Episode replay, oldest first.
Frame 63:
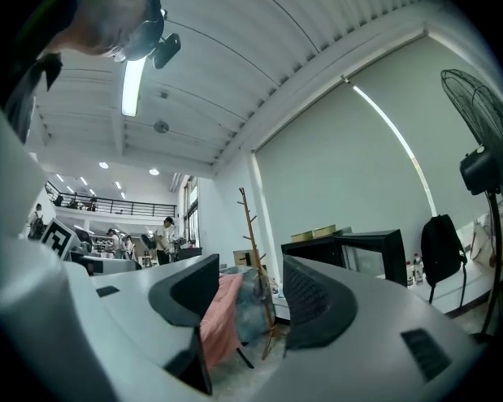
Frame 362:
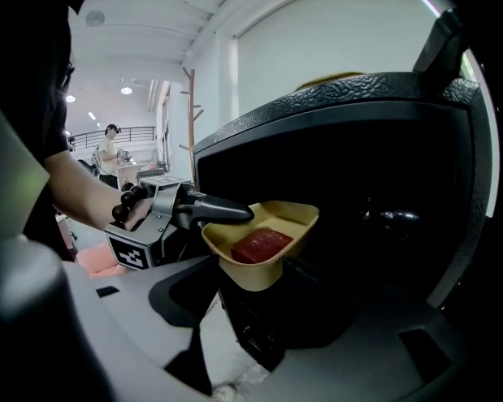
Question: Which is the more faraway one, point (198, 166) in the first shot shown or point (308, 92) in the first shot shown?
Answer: Point (198, 166) in the first shot shown is further away.

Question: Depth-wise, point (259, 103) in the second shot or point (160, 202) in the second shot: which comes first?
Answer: It's point (160, 202) in the second shot.

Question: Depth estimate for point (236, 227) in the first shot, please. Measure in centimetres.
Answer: That's 193 cm.

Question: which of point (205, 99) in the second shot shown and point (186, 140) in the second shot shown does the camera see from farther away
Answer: My answer is point (186, 140) in the second shot shown.

